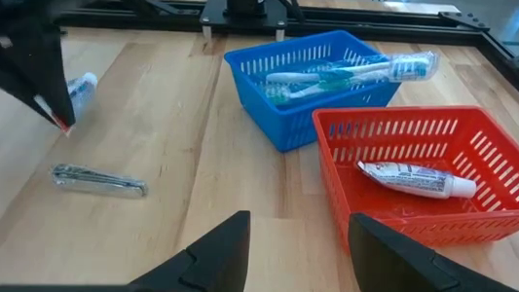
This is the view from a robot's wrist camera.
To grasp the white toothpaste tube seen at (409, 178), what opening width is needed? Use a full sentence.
For the white toothpaste tube seen at (409, 178), the width is 2.3 cm.
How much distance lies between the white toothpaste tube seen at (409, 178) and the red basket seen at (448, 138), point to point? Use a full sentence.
The white toothpaste tube seen at (409, 178) and the red basket seen at (448, 138) sit about 6.7 cm from each other.
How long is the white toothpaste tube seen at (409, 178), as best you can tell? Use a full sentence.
The estimated length of the white toothpaste tube seen at (409, 178) is 9.5 cm.
